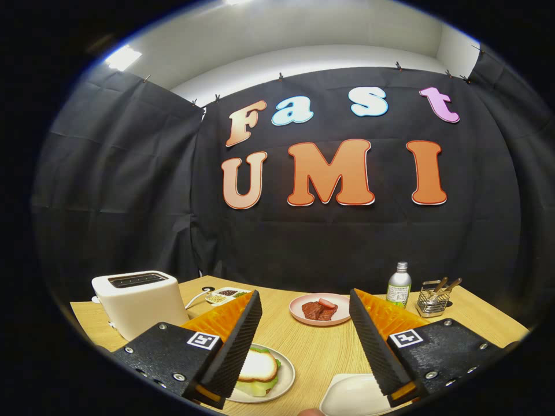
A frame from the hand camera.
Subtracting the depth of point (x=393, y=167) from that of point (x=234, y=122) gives 47 cm.
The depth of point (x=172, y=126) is 112 cm.
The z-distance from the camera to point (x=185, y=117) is 119 cm.
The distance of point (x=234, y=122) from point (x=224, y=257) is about 99 cm.
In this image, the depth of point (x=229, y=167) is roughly 109 cm.
